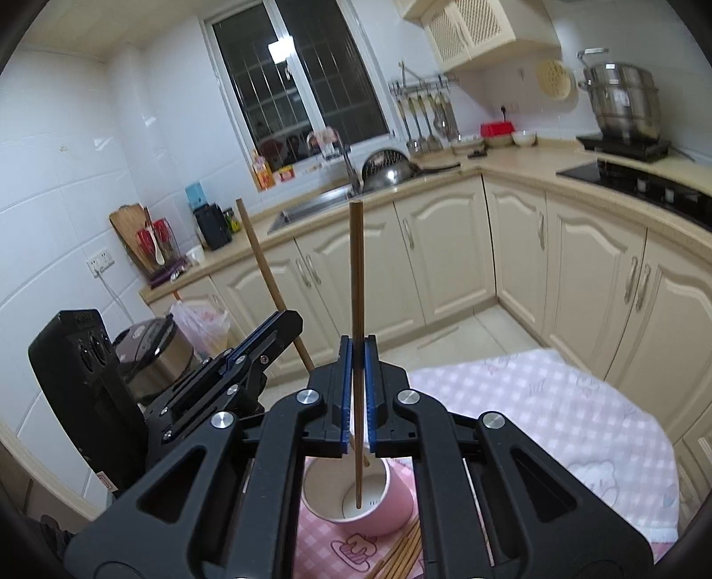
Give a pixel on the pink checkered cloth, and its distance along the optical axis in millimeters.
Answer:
(533,409), 259 millimeters

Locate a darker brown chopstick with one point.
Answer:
[357, 285]

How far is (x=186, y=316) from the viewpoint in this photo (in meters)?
1.058

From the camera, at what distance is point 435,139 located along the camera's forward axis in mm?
1523

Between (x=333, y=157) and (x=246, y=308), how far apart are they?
2.974 feet

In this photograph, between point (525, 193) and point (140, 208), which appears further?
point (140, 208)

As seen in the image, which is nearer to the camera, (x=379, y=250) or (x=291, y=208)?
(x=379, y=250)

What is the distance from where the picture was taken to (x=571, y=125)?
0.905m

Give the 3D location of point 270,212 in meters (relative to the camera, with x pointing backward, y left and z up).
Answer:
(-1.566, 0.529, 0.372)

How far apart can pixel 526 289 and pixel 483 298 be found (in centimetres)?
32.8

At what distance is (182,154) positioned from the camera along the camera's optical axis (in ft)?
4.271

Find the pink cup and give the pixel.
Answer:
[382, 516]

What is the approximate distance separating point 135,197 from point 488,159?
1.945 m

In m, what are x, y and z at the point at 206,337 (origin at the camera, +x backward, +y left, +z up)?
(-1.066, 0.677, -0.282)

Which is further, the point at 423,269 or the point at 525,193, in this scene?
the point at 423,269

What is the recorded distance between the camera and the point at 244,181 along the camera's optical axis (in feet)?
4.864

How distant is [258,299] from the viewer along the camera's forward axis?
1.187m

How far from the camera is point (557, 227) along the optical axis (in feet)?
2.388

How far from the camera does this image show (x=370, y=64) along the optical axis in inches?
52.91

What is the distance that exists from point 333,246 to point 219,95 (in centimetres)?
119.8
